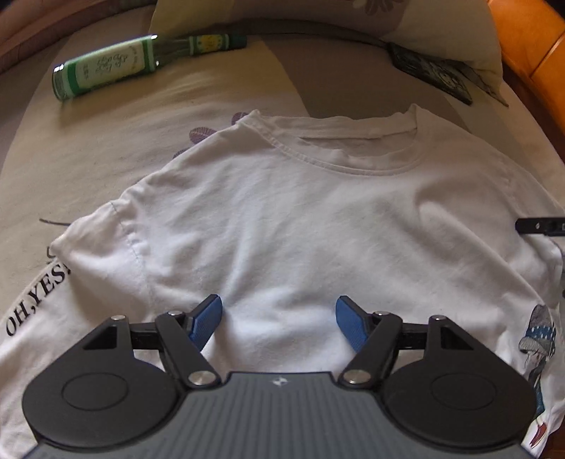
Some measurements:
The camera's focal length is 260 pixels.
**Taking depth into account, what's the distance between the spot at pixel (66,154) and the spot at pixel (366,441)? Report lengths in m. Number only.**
0.289

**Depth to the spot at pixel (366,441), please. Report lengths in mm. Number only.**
39

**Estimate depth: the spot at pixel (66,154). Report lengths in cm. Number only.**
18.0

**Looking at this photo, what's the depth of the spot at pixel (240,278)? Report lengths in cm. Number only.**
16.1

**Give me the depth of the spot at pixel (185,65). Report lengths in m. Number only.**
0.240

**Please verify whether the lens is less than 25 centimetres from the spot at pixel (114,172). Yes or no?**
Yes

